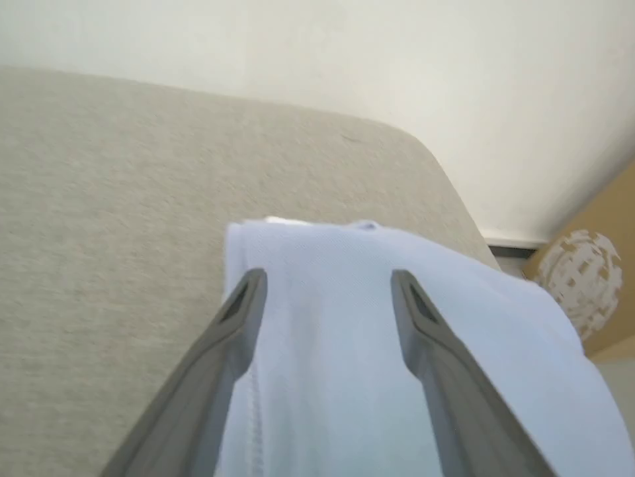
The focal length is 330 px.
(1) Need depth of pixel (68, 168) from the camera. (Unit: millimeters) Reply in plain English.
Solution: From where the picture was taken, pixel (68, 168) is about 217 mm away.
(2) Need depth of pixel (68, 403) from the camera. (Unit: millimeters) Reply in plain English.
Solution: From where the picture was taken, pixel (68, 403) is about 133 mm away.
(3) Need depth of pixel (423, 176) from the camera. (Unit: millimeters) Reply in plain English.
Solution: From where the picture was taken, pixel (423, 176) is about 326 mm away.
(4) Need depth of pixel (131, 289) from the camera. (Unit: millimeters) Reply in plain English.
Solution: From where the picture was taken, pixel (131, 289) is about 168 mm away.
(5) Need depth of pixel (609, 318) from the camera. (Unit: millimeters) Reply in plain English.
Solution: From where the picture was taken, pixel (609, 318) is about 622 mm away.
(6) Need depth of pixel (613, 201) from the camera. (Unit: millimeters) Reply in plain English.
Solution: From where the picture was taken, pixel (613, 201) is about 633 mm away.
